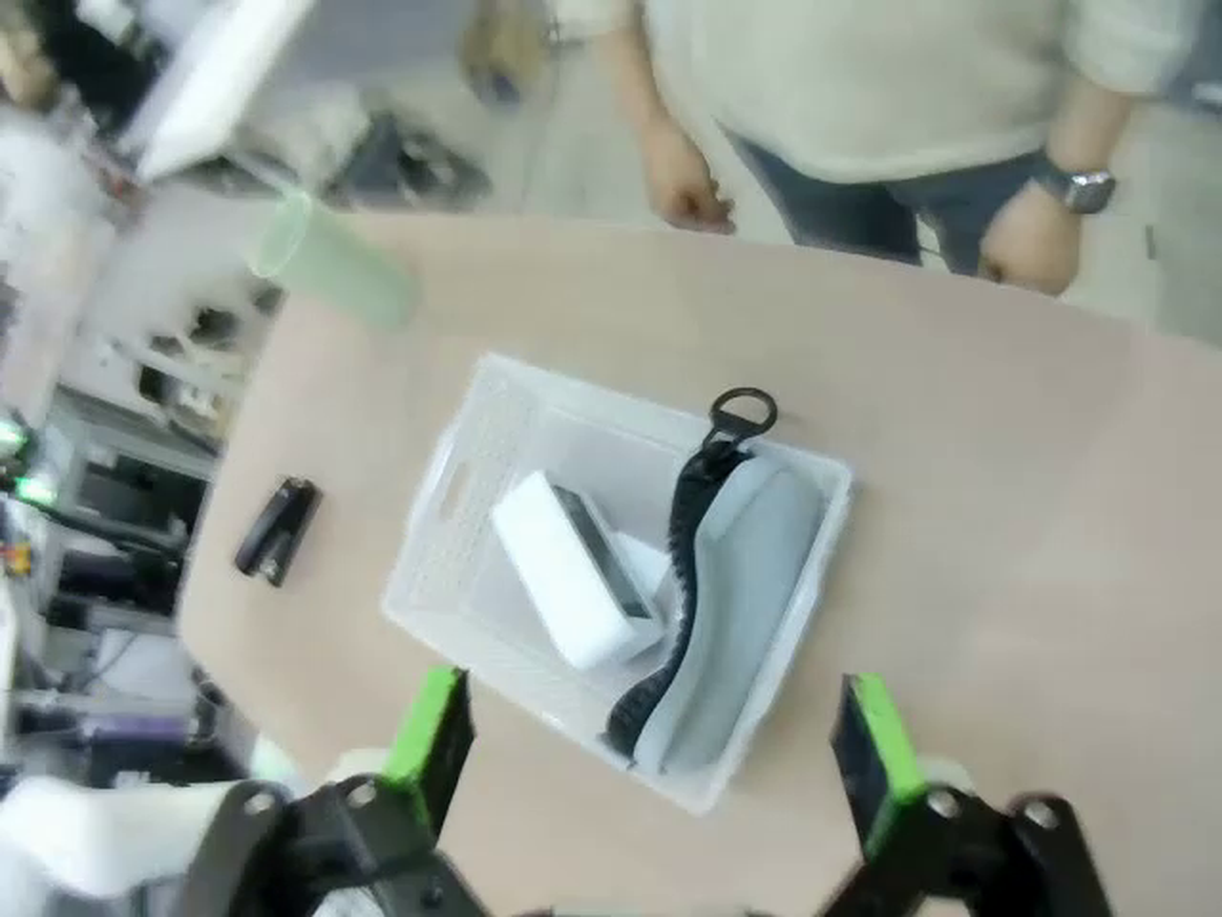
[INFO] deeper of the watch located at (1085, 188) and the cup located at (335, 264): the cup
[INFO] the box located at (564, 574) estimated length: 138 mm
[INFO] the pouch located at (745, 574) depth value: 379 mm
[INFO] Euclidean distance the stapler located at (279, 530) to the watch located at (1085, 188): 778 mm
